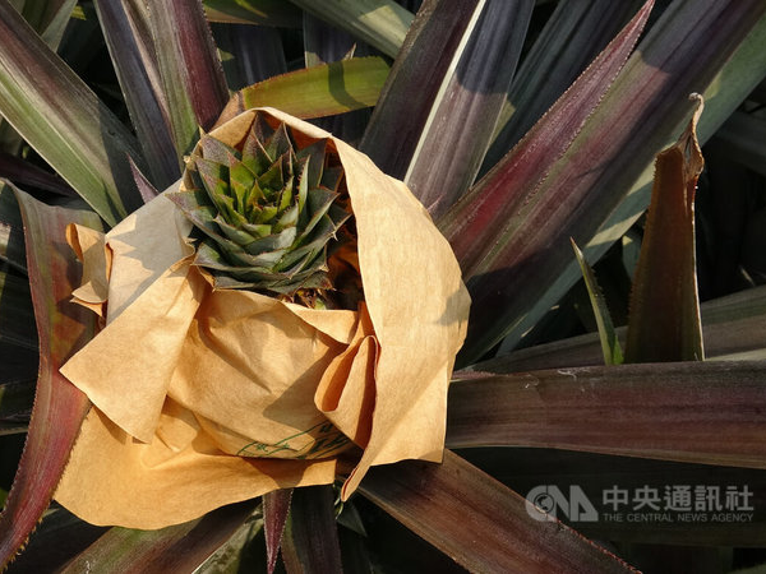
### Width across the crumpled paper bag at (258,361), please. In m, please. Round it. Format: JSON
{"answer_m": 0.24}

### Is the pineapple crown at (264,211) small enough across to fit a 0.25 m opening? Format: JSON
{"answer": true}

